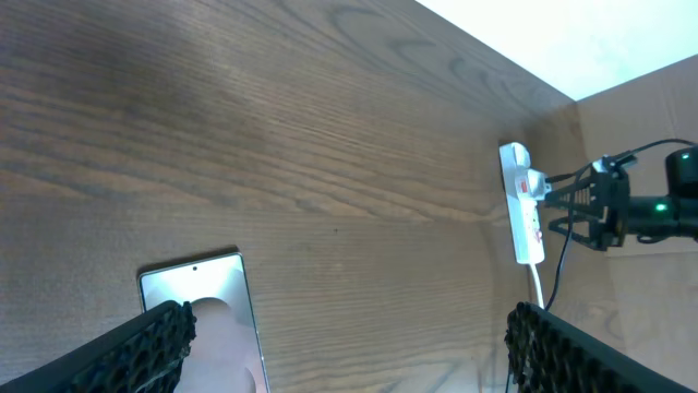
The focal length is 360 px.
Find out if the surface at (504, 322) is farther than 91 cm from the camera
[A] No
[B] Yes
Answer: [A] No
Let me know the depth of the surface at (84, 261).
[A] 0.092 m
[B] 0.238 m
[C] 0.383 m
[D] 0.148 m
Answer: [B] 0.238 m
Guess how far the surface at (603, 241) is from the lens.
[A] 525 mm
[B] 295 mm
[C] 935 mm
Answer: [A] 525 mm
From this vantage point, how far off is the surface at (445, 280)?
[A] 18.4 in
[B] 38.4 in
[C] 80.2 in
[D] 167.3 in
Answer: [A] 18.4 in
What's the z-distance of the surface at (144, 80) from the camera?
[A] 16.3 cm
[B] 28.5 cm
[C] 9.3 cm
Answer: [B] 28.5 cm
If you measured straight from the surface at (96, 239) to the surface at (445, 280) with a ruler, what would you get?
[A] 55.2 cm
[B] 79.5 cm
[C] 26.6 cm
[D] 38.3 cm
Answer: [D] 38.3 cm
